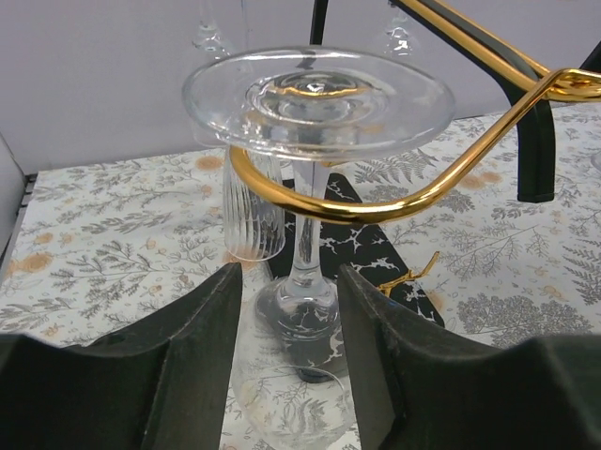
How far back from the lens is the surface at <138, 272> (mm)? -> approx. 394 millimetres
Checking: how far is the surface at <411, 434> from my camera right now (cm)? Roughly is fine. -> approx. 7 centimetres
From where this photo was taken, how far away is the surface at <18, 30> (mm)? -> approx. 422 millimetres
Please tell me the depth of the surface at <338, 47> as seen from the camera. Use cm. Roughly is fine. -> approx. 56 centimetres
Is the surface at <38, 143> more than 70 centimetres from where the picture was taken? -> no
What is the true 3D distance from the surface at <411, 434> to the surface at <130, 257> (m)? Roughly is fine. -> approx. 0.40 metres
